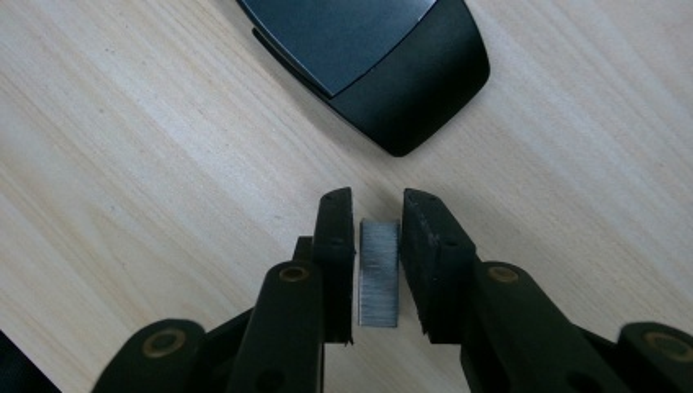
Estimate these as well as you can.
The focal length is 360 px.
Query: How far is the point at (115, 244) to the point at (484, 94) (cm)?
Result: ~14.2 cm
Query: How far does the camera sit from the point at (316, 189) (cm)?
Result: It's 12.1 cm away.
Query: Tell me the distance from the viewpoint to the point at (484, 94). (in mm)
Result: I'd say 112 mm.
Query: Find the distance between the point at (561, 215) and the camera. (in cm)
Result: Looks like 11.3 cm.
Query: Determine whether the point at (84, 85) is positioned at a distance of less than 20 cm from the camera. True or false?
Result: true
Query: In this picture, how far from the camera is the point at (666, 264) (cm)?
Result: About 11.0 cm.
